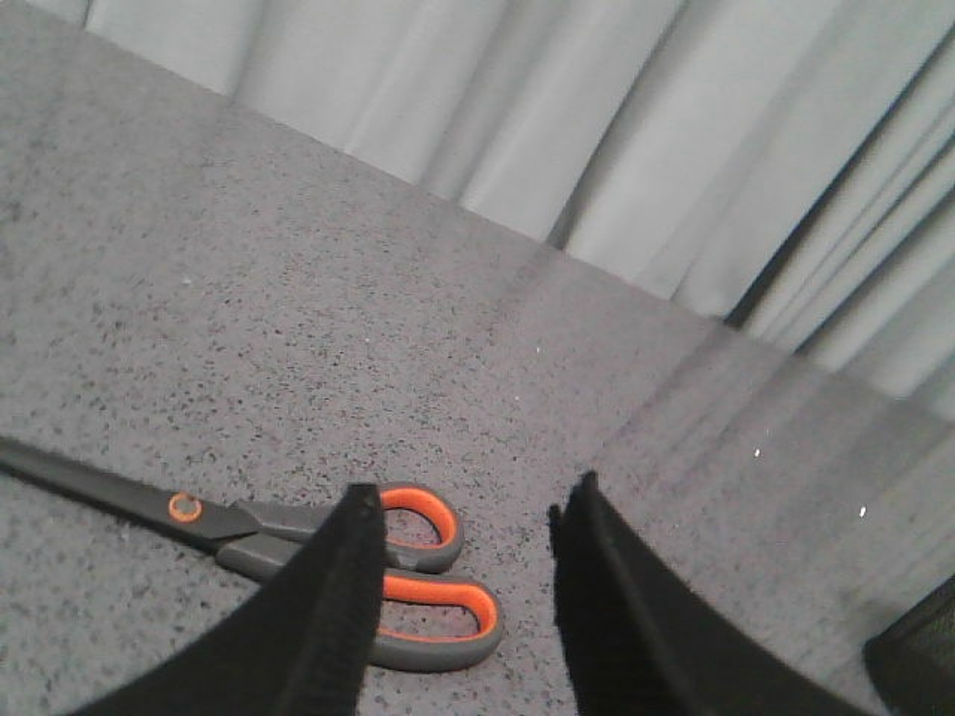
What's the depth to the whole scissors @ <255, 528>, in mm?
Answer:
approx. 250 millimetres
Does the end effector need a leftward or rightward shift to align with the whole scissors @ <255, 528>?
Answer:
left
